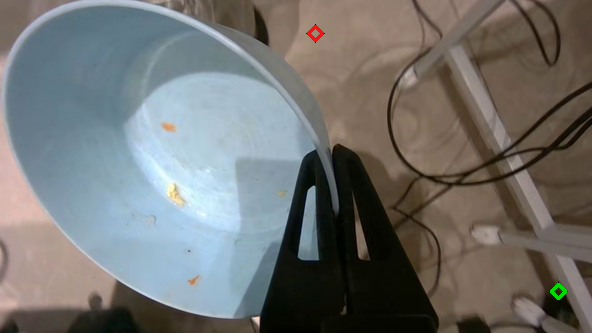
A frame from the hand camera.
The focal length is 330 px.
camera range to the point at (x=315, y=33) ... 66.6cm
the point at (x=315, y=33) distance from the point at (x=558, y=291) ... 72.7cm
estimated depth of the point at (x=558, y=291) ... 64.7cm
